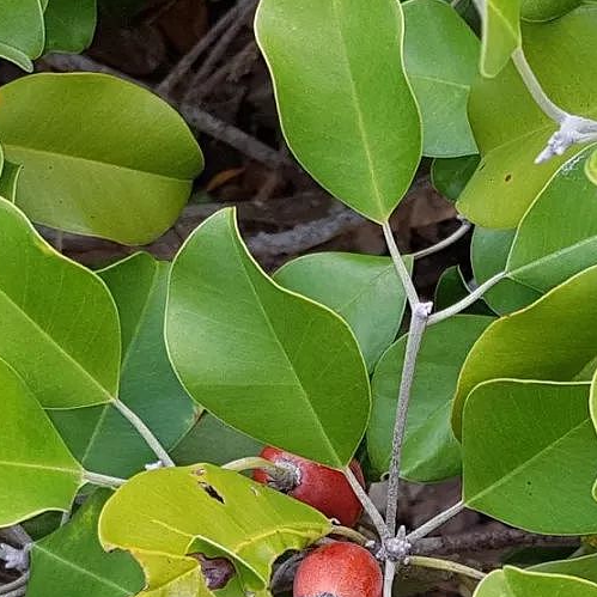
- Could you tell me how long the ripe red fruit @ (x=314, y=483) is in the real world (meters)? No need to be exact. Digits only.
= 0.02
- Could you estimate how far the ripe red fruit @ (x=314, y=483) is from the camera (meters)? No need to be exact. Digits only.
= 0.34
